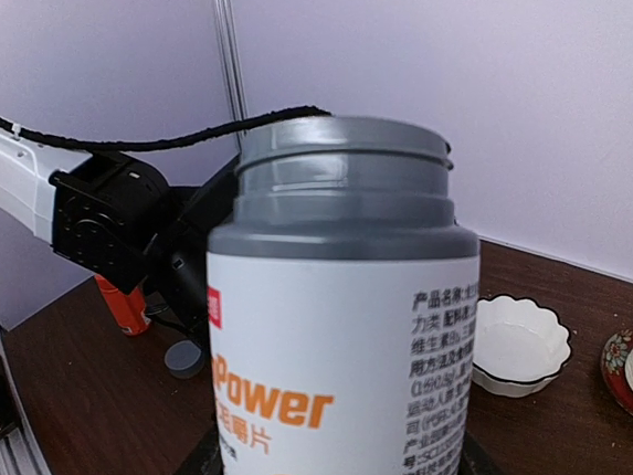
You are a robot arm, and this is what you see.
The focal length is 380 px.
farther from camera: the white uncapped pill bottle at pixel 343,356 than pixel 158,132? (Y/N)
N.
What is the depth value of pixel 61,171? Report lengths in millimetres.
202 mm.
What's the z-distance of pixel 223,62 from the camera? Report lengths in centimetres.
85.1 cm.
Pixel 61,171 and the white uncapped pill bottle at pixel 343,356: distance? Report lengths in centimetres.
23.4 cm.
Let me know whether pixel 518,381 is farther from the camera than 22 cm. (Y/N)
Y.
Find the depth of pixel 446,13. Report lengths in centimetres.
50.8 cm.
